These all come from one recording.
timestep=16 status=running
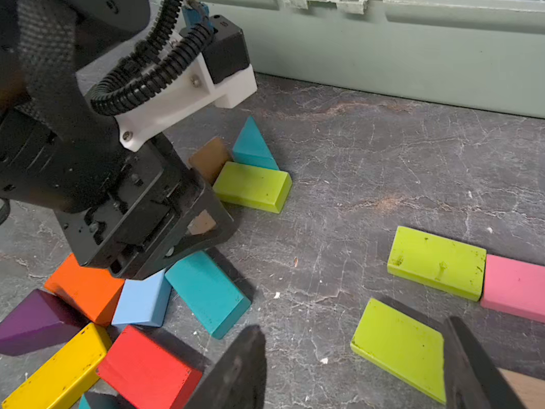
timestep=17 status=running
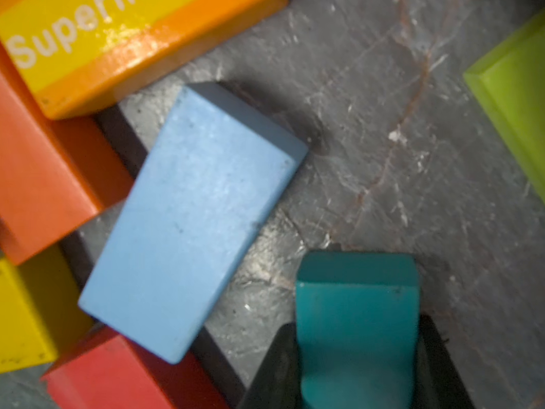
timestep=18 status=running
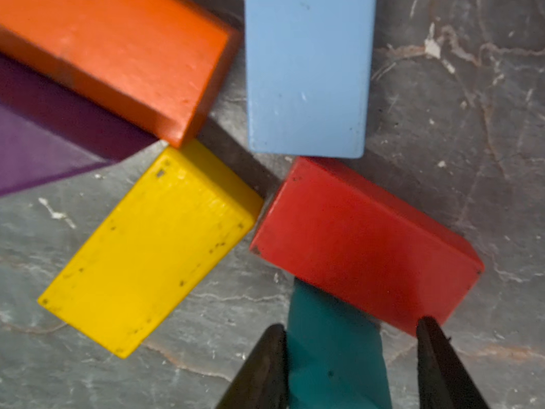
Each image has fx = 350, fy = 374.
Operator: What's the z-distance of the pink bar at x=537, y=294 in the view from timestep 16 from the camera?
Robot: 18.6cm.
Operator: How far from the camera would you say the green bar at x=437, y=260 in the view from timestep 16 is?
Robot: 21.7cm.
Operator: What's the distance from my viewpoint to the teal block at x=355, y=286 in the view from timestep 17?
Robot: 8.0cm.
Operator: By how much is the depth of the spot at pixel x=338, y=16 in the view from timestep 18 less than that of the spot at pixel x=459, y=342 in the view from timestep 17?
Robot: 2.4cm.
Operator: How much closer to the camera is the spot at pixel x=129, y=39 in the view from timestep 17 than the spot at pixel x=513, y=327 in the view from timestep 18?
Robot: 3.8cm.
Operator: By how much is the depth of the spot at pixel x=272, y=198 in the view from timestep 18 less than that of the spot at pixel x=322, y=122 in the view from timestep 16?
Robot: 23.3cm.
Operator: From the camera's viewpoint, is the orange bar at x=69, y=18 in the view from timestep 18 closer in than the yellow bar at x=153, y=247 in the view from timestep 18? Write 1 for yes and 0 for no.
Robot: 1
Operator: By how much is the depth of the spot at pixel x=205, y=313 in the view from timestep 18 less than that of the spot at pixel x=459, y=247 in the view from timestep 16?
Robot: 8.7cm.
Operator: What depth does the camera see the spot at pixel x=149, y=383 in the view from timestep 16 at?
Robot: 24.6cm.
